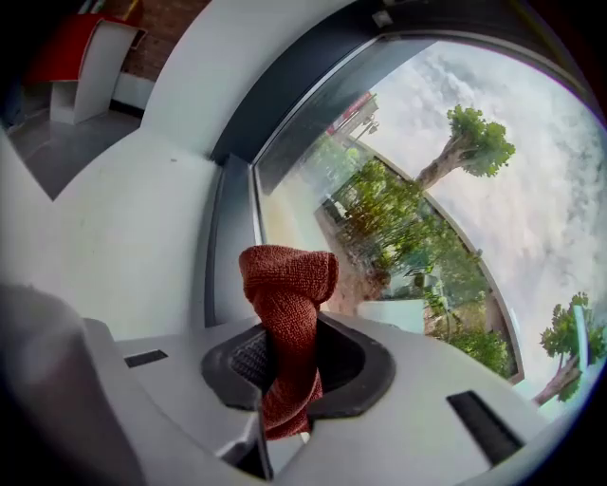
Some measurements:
Input: Straight-line distance, the twisted cloth @ (285, 305) to the point at (193, 352) in centimetres? Digits only.
Output: 5.4
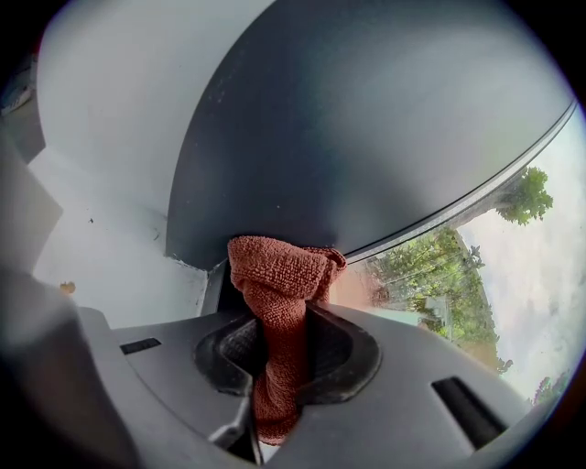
Input: Straight-line distance, the cloth @ (276, 276) to the point at (278, 256) in centimetres? Digits only.
Output: 1.3
